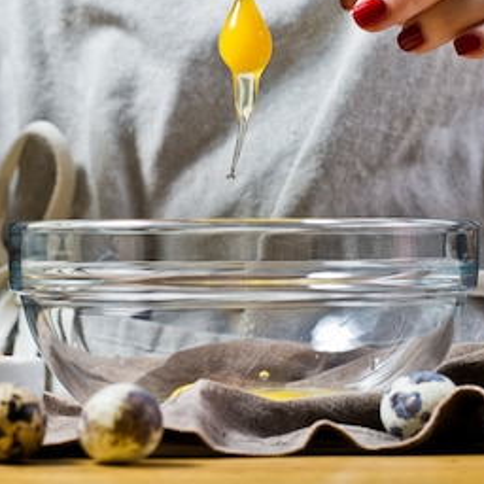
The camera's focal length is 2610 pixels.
1. What's the depth to the beige fabric napkin at 467,418?
Maybe 35.2 inches.
2. For the log: distance between the spot at 460,99 and the glass bowl at 242,301?
approx 17.3 inches
3. Length of the straight line joining the beige fabric napkin at 467,418 and the spot at 293,80?
Just about 19.8 inches.
4. Which one's nearer, the spot at 293,80 or the spot at 403,322?
The spot at 403,322, by the look of it.
5. In this picture, how far from the camera is the glass bowl at 242,301?
About 37.0 inches from the camera.
